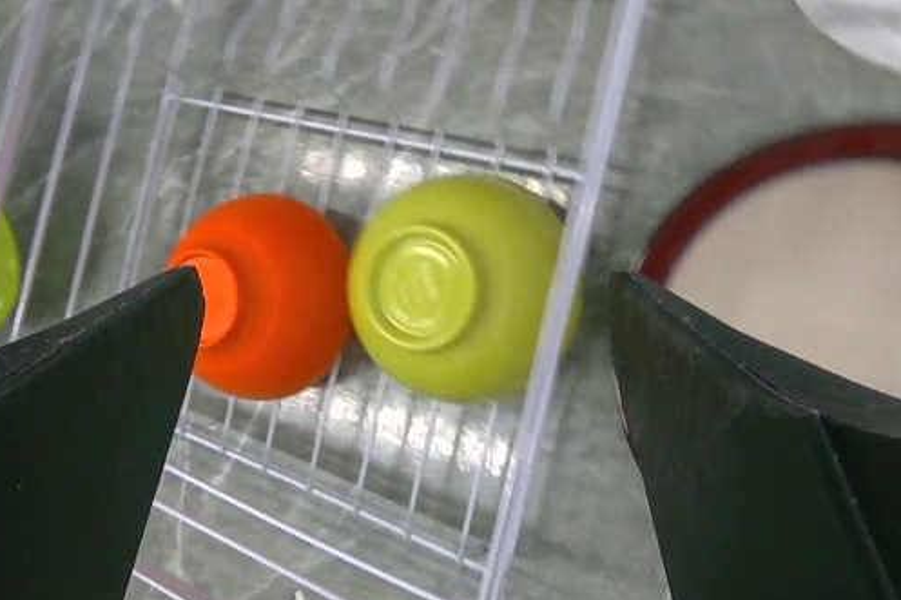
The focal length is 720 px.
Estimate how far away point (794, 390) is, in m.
0.083
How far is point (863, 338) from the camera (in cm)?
29.2
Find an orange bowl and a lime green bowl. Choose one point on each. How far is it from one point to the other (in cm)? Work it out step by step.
Orange bowl: pixel (269, 256), depth ≈ 34.9 cm
Lime green bowl: pixel (454, 263), depth ≈ 29.1 cm
Difference in the image plane ≈ 8.8 cm
Depth difference = 34.9 - 29.1 = 5.8 cm
Total distance = √(difference in the image plane² + depth difference²) = √(8.8² + 5.8²) = 10.5 cm
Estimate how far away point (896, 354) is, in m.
0.287
